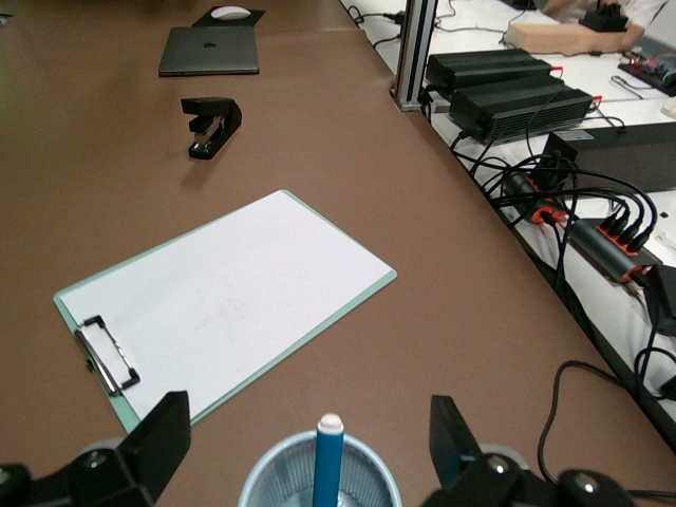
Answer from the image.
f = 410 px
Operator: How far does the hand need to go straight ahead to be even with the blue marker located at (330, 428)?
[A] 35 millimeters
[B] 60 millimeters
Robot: B
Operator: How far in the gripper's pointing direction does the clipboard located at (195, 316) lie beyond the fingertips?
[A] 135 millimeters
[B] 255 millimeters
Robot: B
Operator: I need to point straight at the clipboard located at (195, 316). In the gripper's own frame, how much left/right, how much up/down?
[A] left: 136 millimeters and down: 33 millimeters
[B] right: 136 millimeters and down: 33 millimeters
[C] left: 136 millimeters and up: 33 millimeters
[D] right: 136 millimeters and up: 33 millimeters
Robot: A
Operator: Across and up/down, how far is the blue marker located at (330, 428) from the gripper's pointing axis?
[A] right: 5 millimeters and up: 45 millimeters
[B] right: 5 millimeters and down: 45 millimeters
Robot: B
